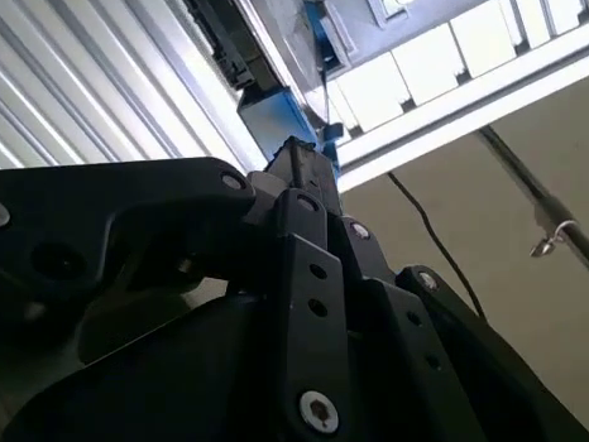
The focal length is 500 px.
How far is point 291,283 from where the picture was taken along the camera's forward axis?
87mm

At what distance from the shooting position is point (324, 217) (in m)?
0.120

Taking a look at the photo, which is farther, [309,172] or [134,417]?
[309,172]

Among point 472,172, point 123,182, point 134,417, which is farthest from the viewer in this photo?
point 472,172

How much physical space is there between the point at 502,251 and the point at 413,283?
4.717ft

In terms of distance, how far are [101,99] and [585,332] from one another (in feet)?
5.091

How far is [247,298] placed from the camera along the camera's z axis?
9.1 cm

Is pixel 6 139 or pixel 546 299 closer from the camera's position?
pixel 6 139

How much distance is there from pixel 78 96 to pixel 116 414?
1.015 ft

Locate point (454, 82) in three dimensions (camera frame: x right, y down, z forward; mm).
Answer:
(105, -91, 324)

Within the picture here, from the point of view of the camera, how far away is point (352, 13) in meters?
0.289

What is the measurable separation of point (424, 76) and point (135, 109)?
0.632 ft

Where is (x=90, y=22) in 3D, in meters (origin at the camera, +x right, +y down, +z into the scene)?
(-0.125, -0.122, 0.296)

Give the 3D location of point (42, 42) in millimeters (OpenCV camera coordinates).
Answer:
(-158, -112, 302)

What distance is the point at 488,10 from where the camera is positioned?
0.973ft

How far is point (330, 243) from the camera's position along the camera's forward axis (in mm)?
123

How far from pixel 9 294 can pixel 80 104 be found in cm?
29.7

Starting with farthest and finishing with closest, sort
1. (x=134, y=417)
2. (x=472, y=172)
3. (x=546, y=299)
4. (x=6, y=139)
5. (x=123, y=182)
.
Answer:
(x=546, y=299) > (x=472, y=172) > (x=6, y=139) > (x=123, y=182) > (x=134, y=417)

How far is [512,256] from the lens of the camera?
4.668 ft

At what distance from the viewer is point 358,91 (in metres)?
0.327

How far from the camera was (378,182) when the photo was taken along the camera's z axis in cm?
131.6

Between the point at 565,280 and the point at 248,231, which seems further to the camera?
the point at 565,280
